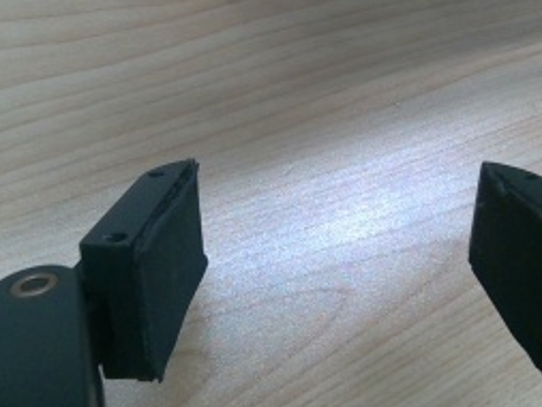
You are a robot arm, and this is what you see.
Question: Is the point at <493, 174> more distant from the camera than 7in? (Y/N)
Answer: N

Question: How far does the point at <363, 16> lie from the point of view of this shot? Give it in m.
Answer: 0.182m

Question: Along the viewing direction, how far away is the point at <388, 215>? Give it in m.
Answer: 0.141m

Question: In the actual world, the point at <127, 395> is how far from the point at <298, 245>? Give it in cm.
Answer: 5.7cm

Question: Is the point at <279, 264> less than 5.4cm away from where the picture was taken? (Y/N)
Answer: N

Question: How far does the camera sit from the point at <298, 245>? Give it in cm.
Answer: 13.3cm

